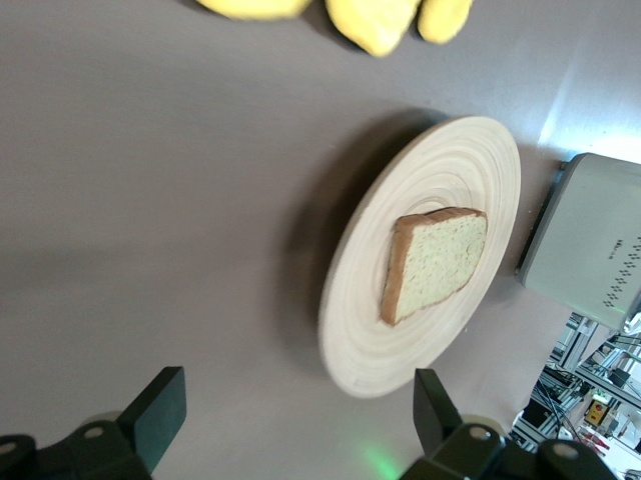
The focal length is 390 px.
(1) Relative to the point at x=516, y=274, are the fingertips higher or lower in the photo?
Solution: lower
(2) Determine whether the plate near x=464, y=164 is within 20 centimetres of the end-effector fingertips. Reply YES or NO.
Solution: NO
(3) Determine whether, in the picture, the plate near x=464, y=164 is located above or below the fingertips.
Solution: above
